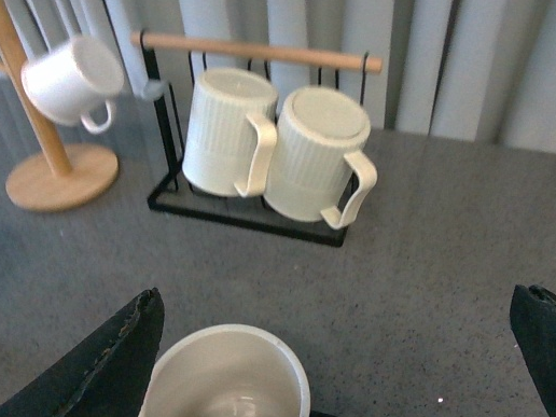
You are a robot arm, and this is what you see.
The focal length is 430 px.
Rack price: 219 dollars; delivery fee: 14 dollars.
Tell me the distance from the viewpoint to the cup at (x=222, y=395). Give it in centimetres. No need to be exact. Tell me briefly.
Maybe 31 cm.
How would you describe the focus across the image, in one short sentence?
The nearer part of the tabletop is fairly sharp, while the background is slightly blurred.
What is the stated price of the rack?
219 dollars
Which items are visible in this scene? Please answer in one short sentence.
White mugs, a black rack with a wooden bar, a wooden stand, a dark tabletop, a pale pleated backdrop and dark gripper fingers are visible.
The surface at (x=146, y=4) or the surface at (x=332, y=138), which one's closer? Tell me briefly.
The surface at (x=332, y=138) sits closer.
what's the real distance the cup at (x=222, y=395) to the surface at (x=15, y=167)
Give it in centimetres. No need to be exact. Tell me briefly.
Looks like 45 cm.
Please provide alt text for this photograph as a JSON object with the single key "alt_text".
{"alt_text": "White mugs on a dark tabletop, some resting on a black rack with a wooden bar and one hanging from a wooden stand, seen between dark gripper fingers."}
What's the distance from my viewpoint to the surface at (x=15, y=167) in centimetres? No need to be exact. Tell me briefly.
It's about 58 cm away.
